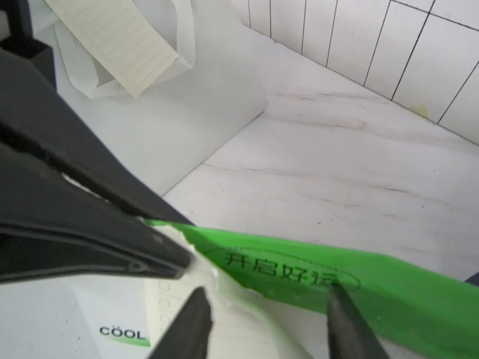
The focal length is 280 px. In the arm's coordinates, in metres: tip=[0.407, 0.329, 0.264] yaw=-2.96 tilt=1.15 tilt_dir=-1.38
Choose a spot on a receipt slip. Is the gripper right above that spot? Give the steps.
Receipt slip: pixel (103, 22)
Where the gripper would land: (267, 309)
Gap right in the picture ≈ -0.168 m
Gap up in the picture ≈ 0.245 m
Picture right, in the arm's axes = (cos(yaw), sin(yaw)) = (cos(-2.96), sin(-2.96)) = (-0.984, -0.181)
Picture up, in the arm's axes = (-sin(yaw), cos(yaw)) = (0.181, -0.984)
Move = gap right × picture right + gap up × picture up = -0.168 × (-0.984, -0.181) + 0.245 × (0.181, -0.984) = (0.210, -0.211) m
Target = tip + move = (0.407, 0.329) + (0.210, -0.211) = (0.617, 0.118) m
Distance to move = √(0.210² + (-0.211)²) = 0.298 m
Lined up (within 0.02 m)? 0.298 ≥ 0.02, so no
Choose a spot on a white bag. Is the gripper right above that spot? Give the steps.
White bag: pixel (214, 84)
Where the gripper would land: (267, 309)
Gap right in the picture ≈ -0.075 m
Gap up in the picture ≈ 0.277 m
Picture right, in the arm's axes = (cos(yaw), sin(yaw)) = (cos(-2.96), sin(-2.96)) = (-0.984, -0.181)
Picture up, in the arm's axes = (-sin(yaw), cos(yaw)) = (0.181, -0.984)
Move = gap right × picture right + gap up × picture up = -0.075 × (-0.984, -0.181) + 0.277 × (0.181, -0.984) = (0.124, -0.259) m
Target = tip + move = (0.407, 0.329) + (0.124, -0.259) = (0.531, 0.070) m
Distance to move = √(0.124² + (-0.259)²) = 0.287 m
Lined up (within 0.02 m)? 0.287 ≥ 0.02, so no
